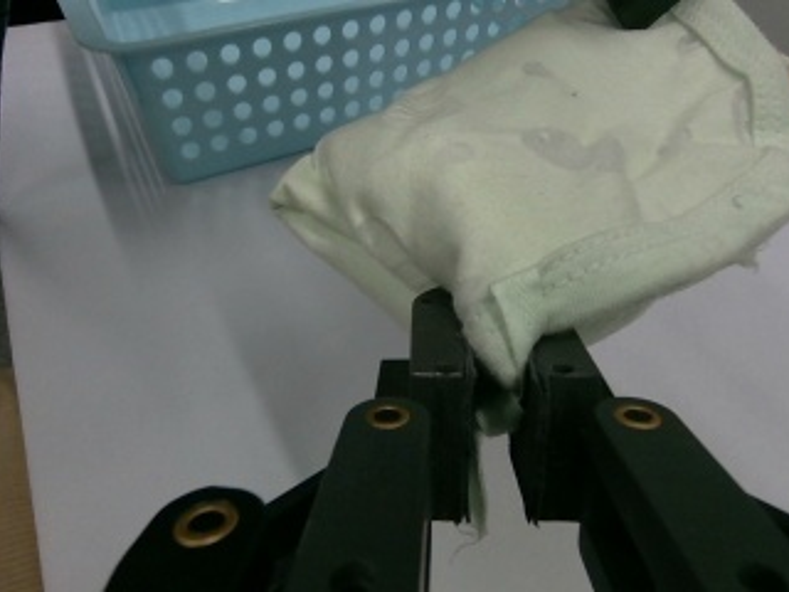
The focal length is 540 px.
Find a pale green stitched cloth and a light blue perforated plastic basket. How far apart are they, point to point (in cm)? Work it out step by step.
Pale green stitched cloth: pixel (588, 171), depth ≈ 10.1 cm
Light blue perforated plastic basket: pixel (250, 72), depth ≈ 25.2 cm
Difference in the image plane ≈ 14.2 cm
Depth difference = 25.2 - 10.1 = 15.1 cm
Total distance = √(difference in the image plane² + depth difference²) = √(14.2² + 15.1²) = 20.7 cm
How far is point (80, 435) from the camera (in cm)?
20.3
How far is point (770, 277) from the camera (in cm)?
27.8
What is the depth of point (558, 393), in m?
0.078
